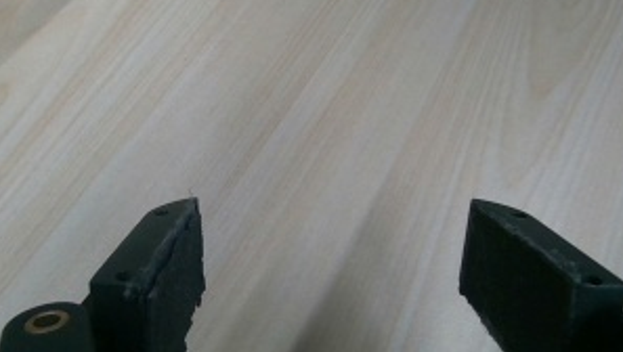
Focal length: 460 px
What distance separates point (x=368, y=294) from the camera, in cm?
~13.7 centimetres

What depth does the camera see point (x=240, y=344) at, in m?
~0.127 metres

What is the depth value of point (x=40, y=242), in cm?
~13.3 centimetres

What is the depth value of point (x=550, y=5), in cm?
~20.0 centimetres

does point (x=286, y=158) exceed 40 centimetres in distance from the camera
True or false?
False

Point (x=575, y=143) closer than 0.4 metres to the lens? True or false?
True

